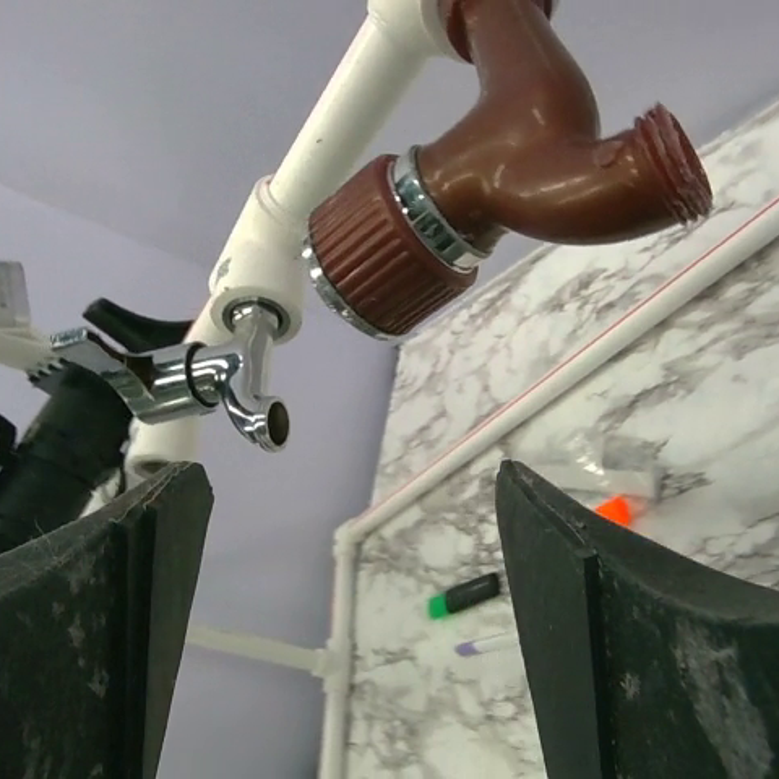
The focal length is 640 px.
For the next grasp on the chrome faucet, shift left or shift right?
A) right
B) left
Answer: B
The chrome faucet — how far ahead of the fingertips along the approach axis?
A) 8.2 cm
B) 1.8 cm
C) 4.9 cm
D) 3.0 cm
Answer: A
